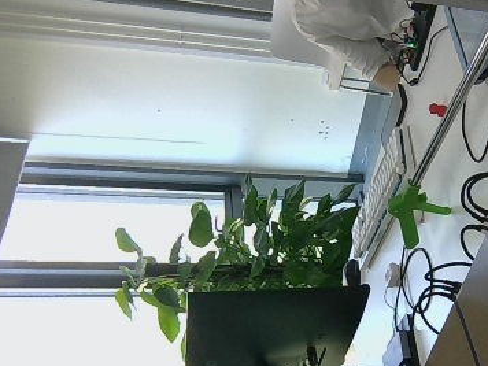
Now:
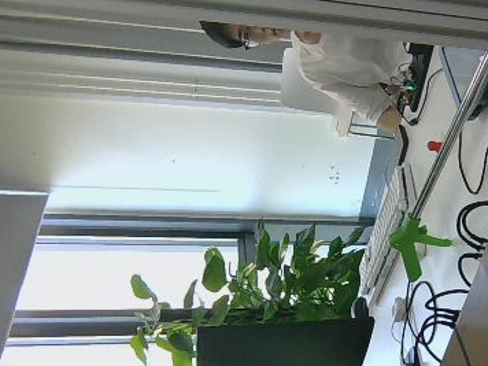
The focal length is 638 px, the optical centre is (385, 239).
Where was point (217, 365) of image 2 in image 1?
[207, 330]
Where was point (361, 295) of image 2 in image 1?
[353, 258]
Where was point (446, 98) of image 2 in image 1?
[450, 58]
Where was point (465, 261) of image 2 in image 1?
[468, 232]
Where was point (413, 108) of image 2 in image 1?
[413, 67]
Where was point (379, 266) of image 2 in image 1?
[373, 230]
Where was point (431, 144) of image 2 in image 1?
[432, 107]
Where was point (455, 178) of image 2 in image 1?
[458, 144]
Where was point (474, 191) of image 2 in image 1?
[478, 159]
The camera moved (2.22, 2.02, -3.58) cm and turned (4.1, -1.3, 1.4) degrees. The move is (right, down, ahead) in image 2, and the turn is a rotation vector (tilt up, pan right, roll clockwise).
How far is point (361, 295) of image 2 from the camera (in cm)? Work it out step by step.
Same point in image 1: (353, 258)
Lens distortion: small
With the camera's turn undone = (353, 258) rotated by (-4.1, 1.3, -1.4) degrees = (368, 304)
Shift in y = 304 - 295 = 9 px, too small to triangulate
Depth ≈ 179.2 cm
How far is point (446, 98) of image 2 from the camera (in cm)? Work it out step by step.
Same point in image 1: (450, 58)
Lens distortion: small
With the camera's turn undone = (450, 58) rotated by (-4.1, 1.3, -1.4) degrees = (460, 104)
Shift in x = 460 - 446 = 14 px
Pixels from centre = 460 - 385 = 75 px
Depth = (focal length × move right - pixels from centre × move ahead) / shift = (638 × 2.22 - 75 × (-3.58)) / 14 = (1416.36 - (-268.5)) / 14 = 1684.86 / 14 = 120.3 cm
